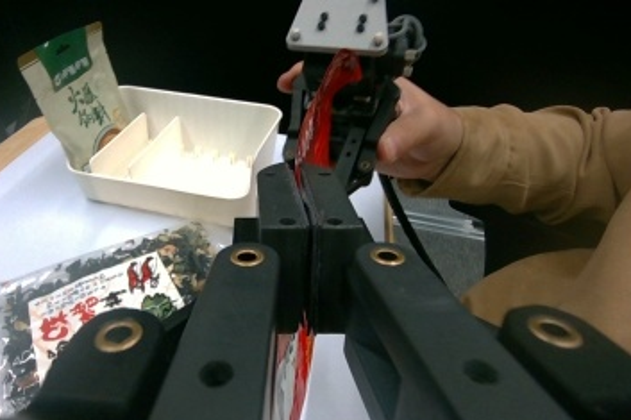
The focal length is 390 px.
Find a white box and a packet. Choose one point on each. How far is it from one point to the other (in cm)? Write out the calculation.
White box: at (177, 167), depth ≈ 52.5 cm
Packet: at (67, 68), depth ≈ 42.6 cm
Offset in the image plane ≈ 14.0 cm
Depth offset = 52.5 − 42.6 = 9.9 cm
Distance = √(offset in the image plane² + depth offset²) = √(14.0² + 9.9²) = 17.1 cm
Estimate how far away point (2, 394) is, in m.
0.286
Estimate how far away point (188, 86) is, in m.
0.960
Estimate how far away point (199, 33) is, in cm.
85.1
